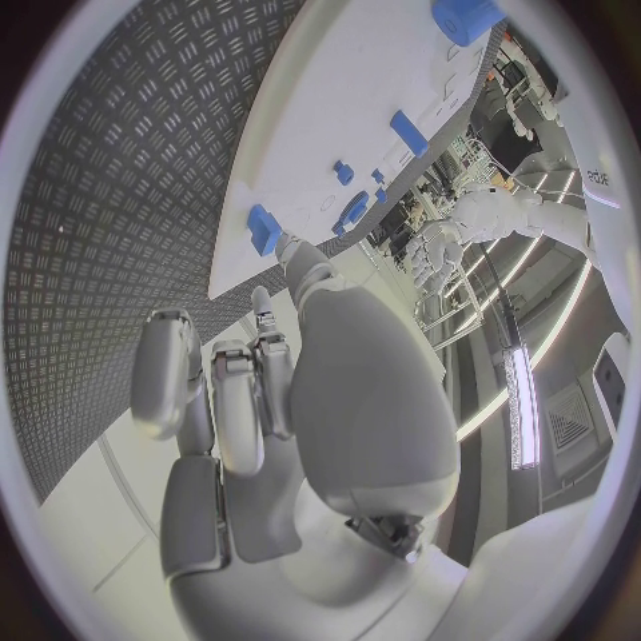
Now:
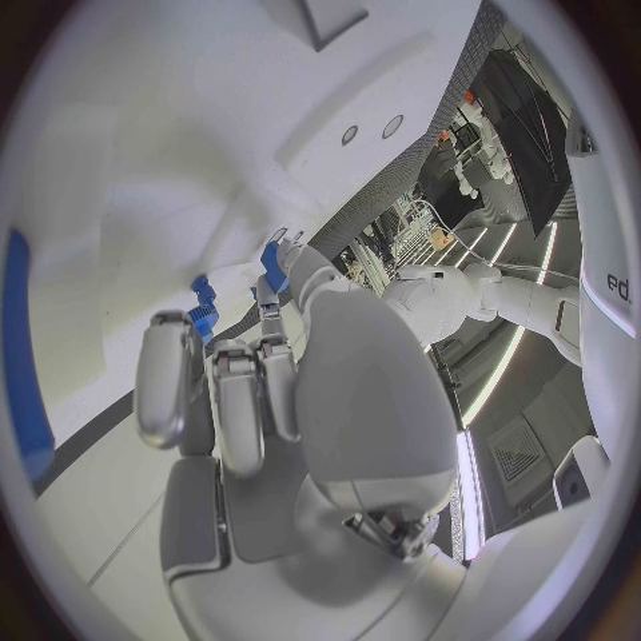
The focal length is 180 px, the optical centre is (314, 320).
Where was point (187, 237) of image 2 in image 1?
[386, 145]
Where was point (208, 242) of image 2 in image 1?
[387, 150]
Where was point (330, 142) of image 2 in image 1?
[432, 115]
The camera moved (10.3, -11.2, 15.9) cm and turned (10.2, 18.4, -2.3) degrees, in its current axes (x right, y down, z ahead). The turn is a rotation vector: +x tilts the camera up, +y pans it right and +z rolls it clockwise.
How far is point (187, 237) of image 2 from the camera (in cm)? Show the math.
In image 1: (386, 145)
Lens distortion: too large to triangulate
Depth ≈ 7.9 cm
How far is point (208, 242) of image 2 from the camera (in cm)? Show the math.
In image 1: (387, 150)
Lens distortion: too large to triangulate
Depth ≈ 9.7 cm
